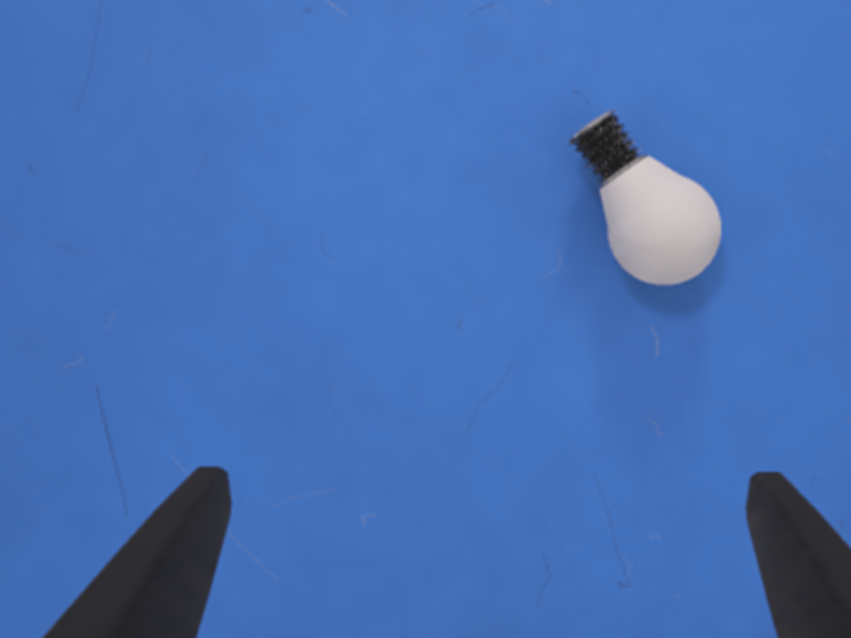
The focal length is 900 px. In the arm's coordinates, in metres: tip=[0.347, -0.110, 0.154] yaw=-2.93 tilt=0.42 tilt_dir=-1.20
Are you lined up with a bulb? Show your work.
Bulb: pixel (649, 206)
Going straight down, the gripper lands at: (522, 370)
Error right in the image ≈ 0.029 m
Error up in the image ≈ 0.040 m
Image right, in the arm's axes = (cos(yaw), sin(yaw)) = (cos(-2.93), sin(-2.93)) = (-0.978, -0.210)
Image up, in the arm's axes = (-sin(yaw), cos(yaw)) = (0.210, -0.978)
Move = error right * image right + error up * image up = 0.029 * (-0.978, -0.210) + 0.040 * (0.210, -0.978) = (-0.020, -0.045) m
Goal = tip + move = (0.347, -0.110) + (-0.020, -0.045) = (0.327, -0.155) m
Length of the move = sqrt((-0.020)^2 + (-0.045)^2) = 0.049 m
Lined up (within 0.02 m)? 0.049 >= 0.02, so no
